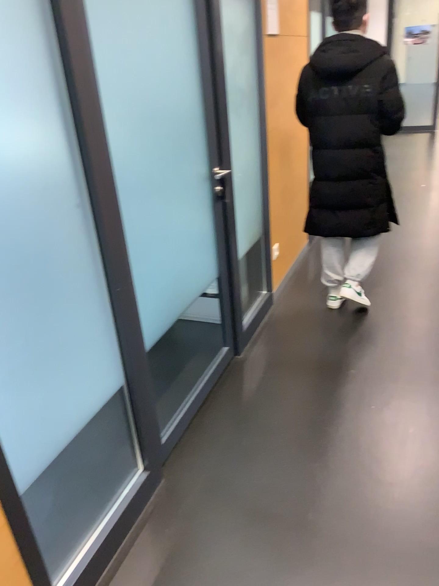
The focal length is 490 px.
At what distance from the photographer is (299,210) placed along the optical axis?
340cm

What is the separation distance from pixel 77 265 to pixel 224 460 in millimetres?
1065

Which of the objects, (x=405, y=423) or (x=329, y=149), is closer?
(x=405, y=423)

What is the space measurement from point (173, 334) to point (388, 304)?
136 cm

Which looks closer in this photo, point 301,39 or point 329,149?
point 329,149

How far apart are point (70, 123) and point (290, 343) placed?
1.83m

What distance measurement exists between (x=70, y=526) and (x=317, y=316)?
1.84 meters

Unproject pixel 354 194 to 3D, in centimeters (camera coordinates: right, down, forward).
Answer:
(75, -51, 267)

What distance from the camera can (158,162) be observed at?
1749 mm

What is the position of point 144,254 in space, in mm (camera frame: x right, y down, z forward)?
(-263, -115, 1716)

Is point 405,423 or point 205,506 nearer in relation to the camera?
point 205,506

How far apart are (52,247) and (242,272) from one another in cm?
170

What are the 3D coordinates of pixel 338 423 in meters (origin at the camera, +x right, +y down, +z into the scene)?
(0.52, 0.60, 2.12)

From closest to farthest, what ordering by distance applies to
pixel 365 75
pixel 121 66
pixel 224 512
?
pixel 121 66, pixel 224 512, pixel 365 75

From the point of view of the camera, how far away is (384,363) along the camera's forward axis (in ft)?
8.17

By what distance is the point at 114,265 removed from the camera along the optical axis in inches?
58.7

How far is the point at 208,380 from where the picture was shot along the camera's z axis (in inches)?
94.3

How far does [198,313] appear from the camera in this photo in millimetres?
3055

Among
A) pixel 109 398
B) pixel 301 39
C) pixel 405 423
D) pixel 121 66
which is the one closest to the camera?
pixel 121 66

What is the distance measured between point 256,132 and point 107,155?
140cm

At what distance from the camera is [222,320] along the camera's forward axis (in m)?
2.58

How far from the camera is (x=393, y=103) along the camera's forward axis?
8.11ft

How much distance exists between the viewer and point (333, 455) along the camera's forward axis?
1.95 meters
